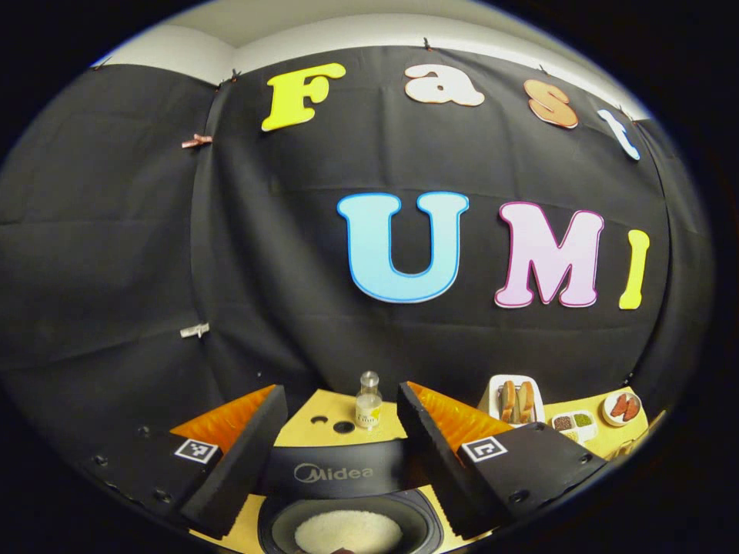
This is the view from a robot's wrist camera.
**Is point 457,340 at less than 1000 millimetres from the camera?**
Yes.

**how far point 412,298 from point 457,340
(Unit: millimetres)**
181 millimetres or so.

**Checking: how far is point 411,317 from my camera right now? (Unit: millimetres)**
It's roughly 627 millimetres from the lens.

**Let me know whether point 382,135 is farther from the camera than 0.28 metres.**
Yes.

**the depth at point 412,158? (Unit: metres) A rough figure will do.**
0.58 metres from the camera.

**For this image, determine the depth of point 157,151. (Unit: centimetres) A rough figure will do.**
45 centimetres from the camera.

